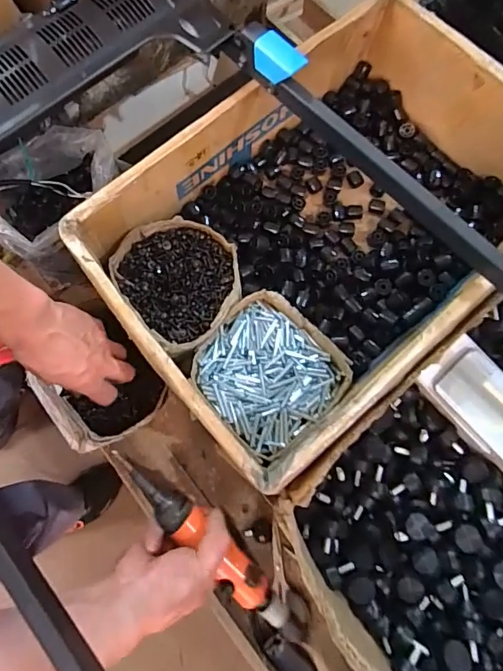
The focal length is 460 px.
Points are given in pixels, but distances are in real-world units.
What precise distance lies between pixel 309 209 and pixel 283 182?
57 millimetres

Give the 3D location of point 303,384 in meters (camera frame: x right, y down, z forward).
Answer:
(0.057, 0.047, 0.559)

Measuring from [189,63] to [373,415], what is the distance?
701 millimetres

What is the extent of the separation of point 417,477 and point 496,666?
0.608 ft

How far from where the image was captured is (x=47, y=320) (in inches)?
18.52

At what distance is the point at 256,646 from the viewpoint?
62.4 centimetres

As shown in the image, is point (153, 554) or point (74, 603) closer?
point (74, 603)

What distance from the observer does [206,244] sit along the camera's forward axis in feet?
1.90

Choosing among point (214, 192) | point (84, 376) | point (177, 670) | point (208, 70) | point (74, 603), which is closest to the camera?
point (74, 603)

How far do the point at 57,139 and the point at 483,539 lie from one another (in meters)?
0.66

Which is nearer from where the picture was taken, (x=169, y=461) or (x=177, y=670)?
(x=169, y=461)

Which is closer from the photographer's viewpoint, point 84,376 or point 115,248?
point 84,376

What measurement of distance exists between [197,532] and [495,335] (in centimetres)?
41.1

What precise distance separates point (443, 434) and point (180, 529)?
311 mm

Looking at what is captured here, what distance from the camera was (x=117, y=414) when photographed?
595mm

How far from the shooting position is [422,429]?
0.59 metres

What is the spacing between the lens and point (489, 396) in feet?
1.88

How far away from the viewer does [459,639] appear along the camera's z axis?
1.779 ft

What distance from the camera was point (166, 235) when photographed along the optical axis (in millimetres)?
576

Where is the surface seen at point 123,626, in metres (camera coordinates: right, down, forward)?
(-0.117, 0.245, 0.445)

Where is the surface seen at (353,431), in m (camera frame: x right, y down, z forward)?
(0.098, 0.086, 0.490)

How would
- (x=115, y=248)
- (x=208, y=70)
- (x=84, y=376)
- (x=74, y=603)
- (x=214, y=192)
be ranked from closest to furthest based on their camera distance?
(x=74, y=603) < (x=84, y=376) < (x=115, y=248) < (x=214, y=192) < (x=208, y=70)

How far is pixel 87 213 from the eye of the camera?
0.47m
